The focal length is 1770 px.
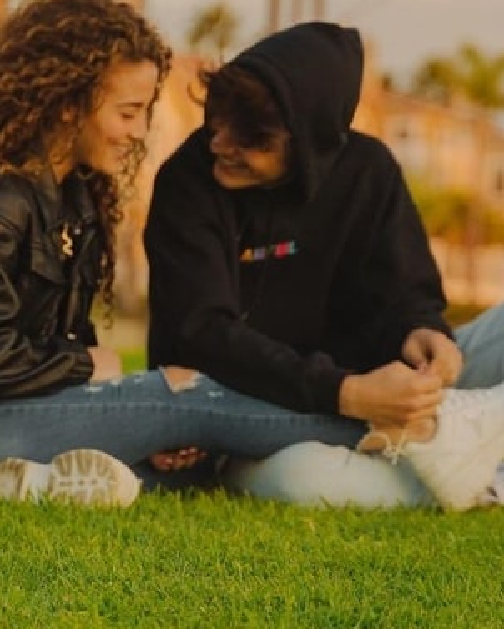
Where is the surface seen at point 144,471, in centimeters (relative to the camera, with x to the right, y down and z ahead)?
(-34, 49, 557)

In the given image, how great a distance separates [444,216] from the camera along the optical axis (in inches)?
2912

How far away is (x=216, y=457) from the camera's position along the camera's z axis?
5.70 m

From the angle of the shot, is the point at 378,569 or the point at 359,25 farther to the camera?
the point at 359,25

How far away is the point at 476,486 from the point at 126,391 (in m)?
1.12

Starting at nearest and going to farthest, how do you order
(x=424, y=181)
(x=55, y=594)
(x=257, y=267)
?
(x=55, y=594)
(x=257, y=267)
(x=424, y=181)

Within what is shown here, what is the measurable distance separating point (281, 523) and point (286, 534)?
0.25m

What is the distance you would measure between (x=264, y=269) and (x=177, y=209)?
14.5 inches

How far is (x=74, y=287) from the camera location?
5295 mm

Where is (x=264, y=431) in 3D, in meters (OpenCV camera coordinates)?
(0.04, 0.35, 5.37)

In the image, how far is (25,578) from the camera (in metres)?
3.95

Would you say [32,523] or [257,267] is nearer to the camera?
[32,523]

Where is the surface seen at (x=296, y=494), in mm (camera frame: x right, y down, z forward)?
(132, 546, 5418)

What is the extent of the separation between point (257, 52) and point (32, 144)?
71cm

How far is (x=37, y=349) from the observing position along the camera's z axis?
17.2ft

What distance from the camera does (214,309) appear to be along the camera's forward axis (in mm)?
5277

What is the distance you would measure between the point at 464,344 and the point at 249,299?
768mm

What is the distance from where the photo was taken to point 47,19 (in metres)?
5.17

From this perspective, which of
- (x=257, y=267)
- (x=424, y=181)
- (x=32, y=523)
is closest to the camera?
(x=32, y=523)

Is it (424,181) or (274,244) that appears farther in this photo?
(424,181)

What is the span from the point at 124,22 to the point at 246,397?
3.87ft

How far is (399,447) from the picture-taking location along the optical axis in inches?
209

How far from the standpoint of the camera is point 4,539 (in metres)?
4.45
